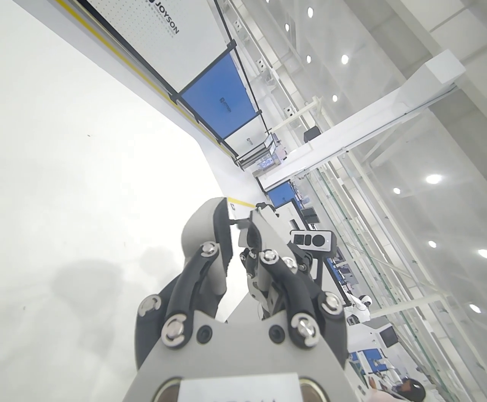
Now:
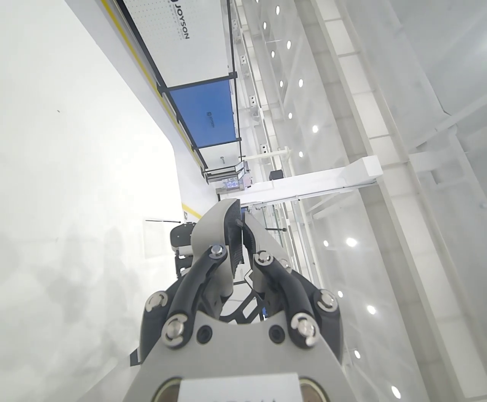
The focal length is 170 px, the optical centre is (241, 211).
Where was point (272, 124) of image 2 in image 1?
[290, 79]
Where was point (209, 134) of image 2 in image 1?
[229, 121]
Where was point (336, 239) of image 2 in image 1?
[411, 181]
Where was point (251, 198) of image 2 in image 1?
[290, 169]
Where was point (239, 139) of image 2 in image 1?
[259, 112]
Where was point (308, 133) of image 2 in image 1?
[337, 68]
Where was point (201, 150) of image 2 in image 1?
[226, 140]
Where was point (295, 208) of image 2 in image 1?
[345, 162]
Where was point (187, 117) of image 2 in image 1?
[204, 114]
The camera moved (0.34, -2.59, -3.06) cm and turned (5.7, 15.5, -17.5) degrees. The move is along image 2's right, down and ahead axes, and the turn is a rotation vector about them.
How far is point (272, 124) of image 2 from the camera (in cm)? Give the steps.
Same point in image 1: (290, 79)
Lens distortion: small
Corrected for the turn = (290, 79) rotated by (-5.7, -15.5, 17.5) degrees = (272, 123)
Parallax in y = 123 - 124 = -1 px, too small to triangulate
Estimated depth: about 596.2 cm
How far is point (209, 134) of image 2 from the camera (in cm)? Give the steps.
Same point in image 1: (229, 121)
Lens distortion: small
Corrected for the turn = (229, 121) rotated by (-5.7, -15.5, 17.5) degrees = (209, 132)
Parallax in y = 132 - 134 = -2 px, too small to triangulate
Estimated depth: about 300.7 cm
